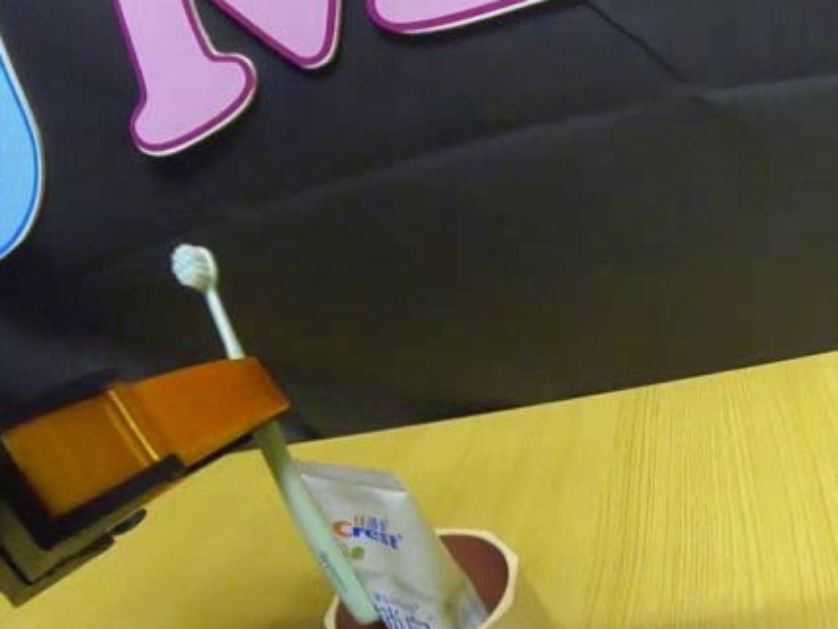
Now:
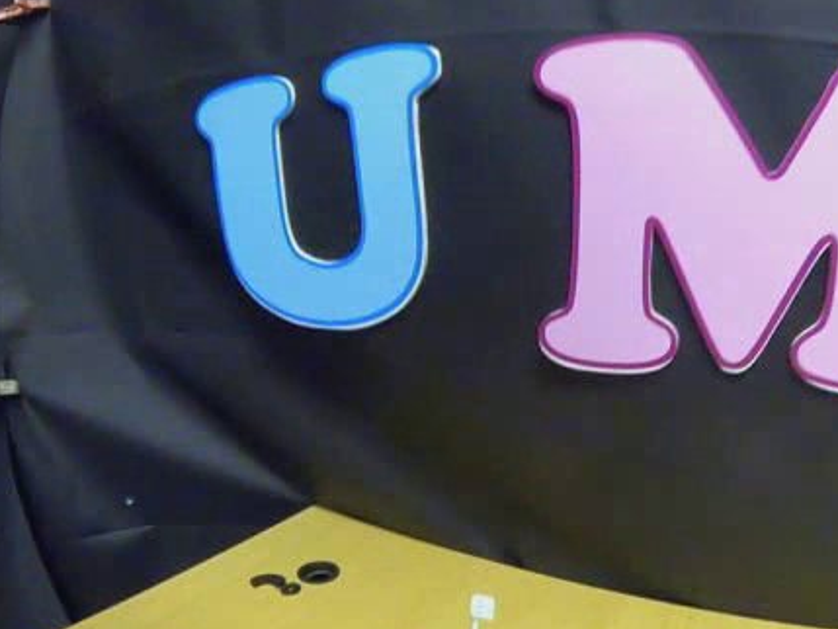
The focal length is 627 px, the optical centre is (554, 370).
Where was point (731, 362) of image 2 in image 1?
[312, 56]
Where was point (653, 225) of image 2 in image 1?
out of view
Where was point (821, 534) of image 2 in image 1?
[563, 242]
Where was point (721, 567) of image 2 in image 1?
[487, 343]
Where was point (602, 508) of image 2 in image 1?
[319, 325]
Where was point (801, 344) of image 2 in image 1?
[376, 0]
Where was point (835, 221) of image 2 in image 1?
out of view
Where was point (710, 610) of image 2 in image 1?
[526, 406]
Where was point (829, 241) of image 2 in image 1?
out of view
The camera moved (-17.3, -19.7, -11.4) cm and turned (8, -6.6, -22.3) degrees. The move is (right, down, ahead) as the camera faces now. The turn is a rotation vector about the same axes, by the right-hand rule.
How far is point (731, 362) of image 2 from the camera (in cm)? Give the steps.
Same point in image 1: (312, 56)
Lens distortion: too large to triangulate
Depth ≈ 50.2 cm
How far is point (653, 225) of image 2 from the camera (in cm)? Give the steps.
Same point in image 1: out of view, so can't triangulate
Depth ≈ 48.4 cm
